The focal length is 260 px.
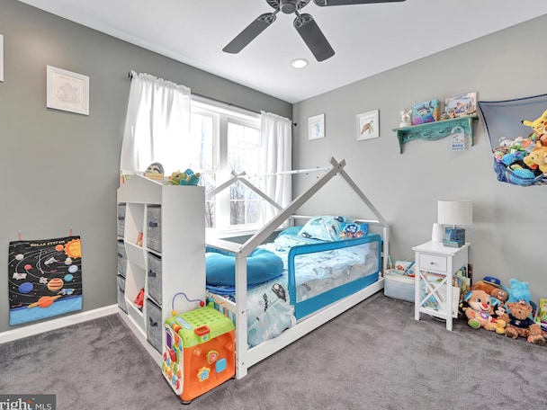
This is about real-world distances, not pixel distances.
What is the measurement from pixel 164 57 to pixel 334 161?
209cm

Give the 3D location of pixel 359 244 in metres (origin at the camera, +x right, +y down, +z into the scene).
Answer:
(0.84, 0.38, 2.57)

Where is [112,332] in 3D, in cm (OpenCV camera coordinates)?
(-126, 99, 208)

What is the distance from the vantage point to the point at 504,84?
233 cm

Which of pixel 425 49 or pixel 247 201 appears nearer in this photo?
pixel 425 49

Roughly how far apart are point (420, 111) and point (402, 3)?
3.67 ft

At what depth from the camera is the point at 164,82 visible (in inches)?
103

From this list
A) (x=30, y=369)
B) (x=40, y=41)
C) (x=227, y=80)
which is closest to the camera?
(x=30, y=369)

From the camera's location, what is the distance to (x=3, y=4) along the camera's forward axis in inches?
75.5

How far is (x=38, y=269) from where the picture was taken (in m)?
2.07

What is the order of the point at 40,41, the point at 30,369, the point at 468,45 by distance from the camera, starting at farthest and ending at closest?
the point at 468,45 → the point at 40,41 → the point at 30,369

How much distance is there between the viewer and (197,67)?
9.70 feet

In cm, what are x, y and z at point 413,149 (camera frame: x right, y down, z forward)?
(155, -62, 291)

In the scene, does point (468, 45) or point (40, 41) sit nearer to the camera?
point (40, 41)

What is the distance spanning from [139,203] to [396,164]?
269 cm

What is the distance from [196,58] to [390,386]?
322 centimetres

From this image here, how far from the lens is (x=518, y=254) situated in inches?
90.5

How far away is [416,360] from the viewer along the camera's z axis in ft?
5.63

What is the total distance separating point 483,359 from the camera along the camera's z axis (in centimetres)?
173

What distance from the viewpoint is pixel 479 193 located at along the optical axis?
2476mm

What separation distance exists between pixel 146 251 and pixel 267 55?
223 centimetres

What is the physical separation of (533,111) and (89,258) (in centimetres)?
357

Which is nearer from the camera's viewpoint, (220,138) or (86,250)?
(86,250)
